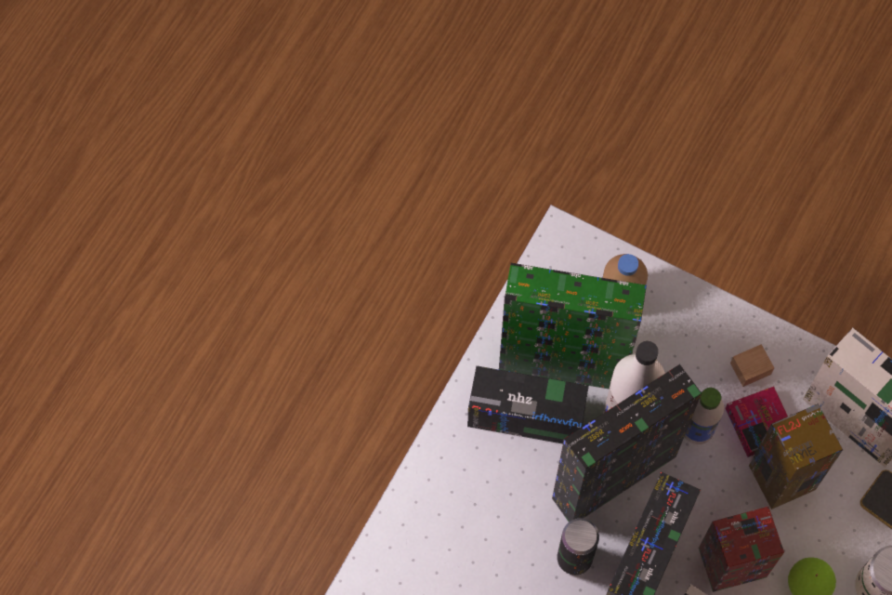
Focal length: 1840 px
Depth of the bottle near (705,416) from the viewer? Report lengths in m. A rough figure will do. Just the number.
2.7
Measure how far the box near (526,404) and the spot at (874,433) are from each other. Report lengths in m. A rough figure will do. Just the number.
0.5
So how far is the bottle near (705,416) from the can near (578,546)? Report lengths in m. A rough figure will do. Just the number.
0.3
